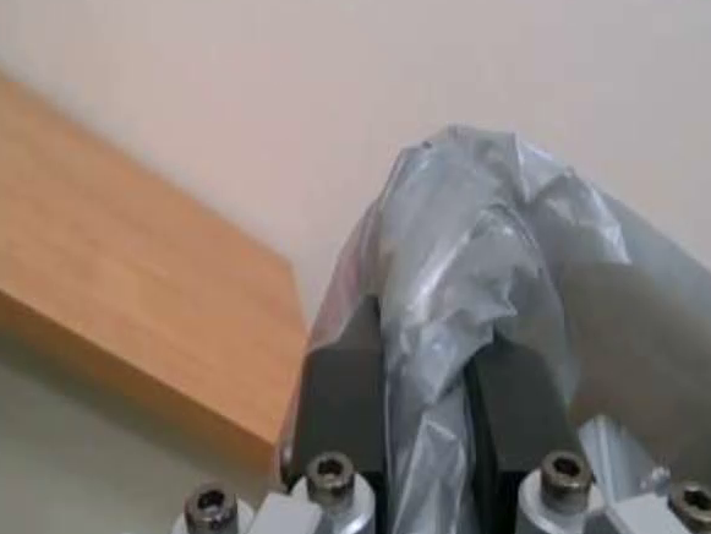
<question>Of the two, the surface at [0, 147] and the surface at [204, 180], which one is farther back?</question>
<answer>the surface at [204, 180]</answer>
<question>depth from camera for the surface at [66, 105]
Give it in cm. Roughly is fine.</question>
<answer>55 centimetres</answer>
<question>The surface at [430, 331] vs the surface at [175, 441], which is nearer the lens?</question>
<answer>the surface at [430, 331]</answer>
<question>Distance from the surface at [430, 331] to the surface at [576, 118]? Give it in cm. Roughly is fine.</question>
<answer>57 centimetres</answer>
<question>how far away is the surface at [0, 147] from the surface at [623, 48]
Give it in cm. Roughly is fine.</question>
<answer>58 centimetres</answer>
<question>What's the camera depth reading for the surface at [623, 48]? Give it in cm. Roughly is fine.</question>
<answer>63 centimetres</answer>
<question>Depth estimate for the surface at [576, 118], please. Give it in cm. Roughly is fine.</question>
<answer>64 centimetres</answer>
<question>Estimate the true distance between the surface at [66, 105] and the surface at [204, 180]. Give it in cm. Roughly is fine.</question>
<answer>13 centimetres</answer>
